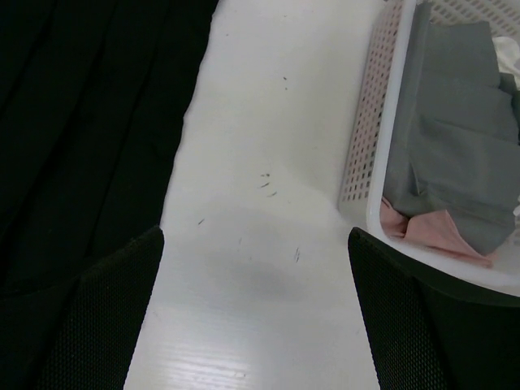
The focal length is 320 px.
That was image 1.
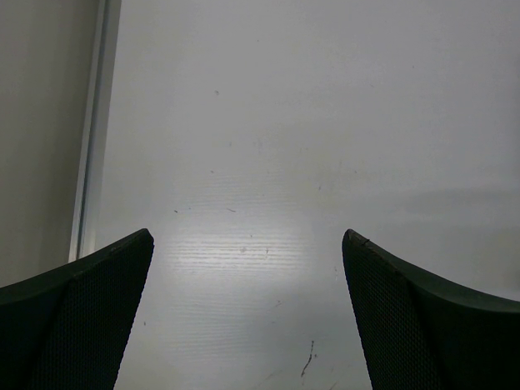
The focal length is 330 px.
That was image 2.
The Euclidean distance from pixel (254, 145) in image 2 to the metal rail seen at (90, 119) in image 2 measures 253 mm.
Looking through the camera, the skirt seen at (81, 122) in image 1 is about 275 mm away.
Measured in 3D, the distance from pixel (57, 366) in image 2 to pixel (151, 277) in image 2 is 339 mm.
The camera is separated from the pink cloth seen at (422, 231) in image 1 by 316 mm.
